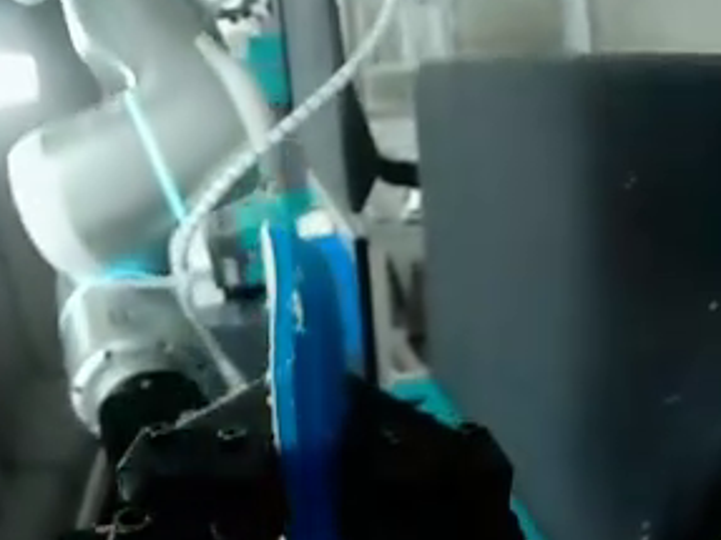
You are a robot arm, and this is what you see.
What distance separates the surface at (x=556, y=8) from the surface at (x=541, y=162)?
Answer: 51.5in.
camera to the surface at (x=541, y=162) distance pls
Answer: 14.1in.
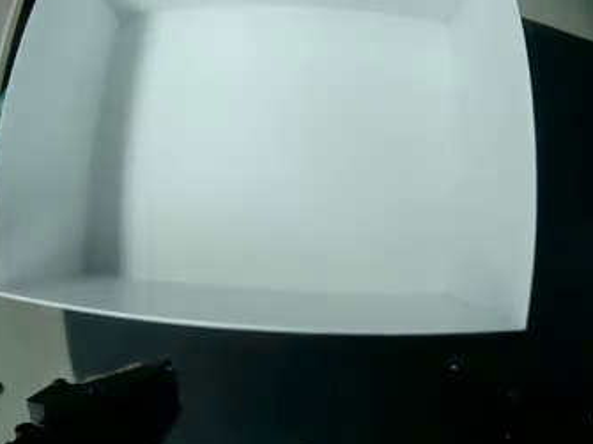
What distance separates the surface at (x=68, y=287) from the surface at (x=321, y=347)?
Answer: 9.3in.
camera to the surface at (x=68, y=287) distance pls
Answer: 10.4in.
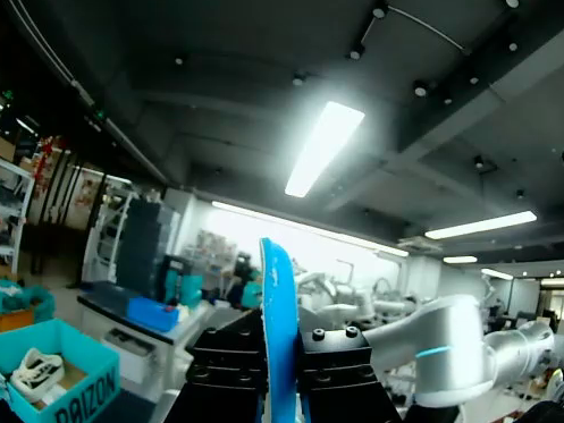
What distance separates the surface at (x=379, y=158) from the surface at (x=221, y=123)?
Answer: 81.4in.
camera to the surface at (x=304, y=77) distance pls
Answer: 82.8in.
